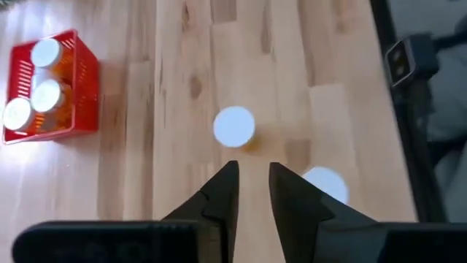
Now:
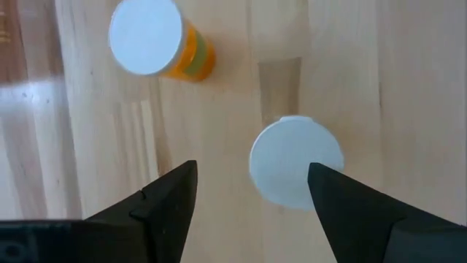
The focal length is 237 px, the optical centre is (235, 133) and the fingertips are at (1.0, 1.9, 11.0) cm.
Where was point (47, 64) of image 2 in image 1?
[141, 138]
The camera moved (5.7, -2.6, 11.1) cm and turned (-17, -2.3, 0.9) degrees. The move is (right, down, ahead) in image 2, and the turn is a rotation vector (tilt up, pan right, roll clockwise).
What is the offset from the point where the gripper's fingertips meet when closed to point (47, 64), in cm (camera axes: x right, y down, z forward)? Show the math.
In image 1: (141, 138)
Lens distortion: small
With the camera's turn undone = (141, 138) rotated by (17, 2.3, -0.9) degrees = (148, 68)
Shift in x = 148 − 47 = 101 px
Pixels from centre = 148 − 235 = -87 px
Depth = (focal length × move right − pixels from centre × move ahead) ÷ shift = (237 × 5.7 − (-87) × 11.1) ÷ 101 = (1350.9 − (-965.7)) ÷ 101 = 2316.6 ÷ 101 = 22.9 cm
Right of the camera ≈ -18.4 cm
Down from the camera ≈ -6.8 cm
From the fingertips = (right, down, depth) − fingertips = (-18.4, -6.8, 22.9) − (1.0, 1.9, 11.0) = (-19.4, -8.7, 11.9) cm
Is that point where the fingertips would close? no
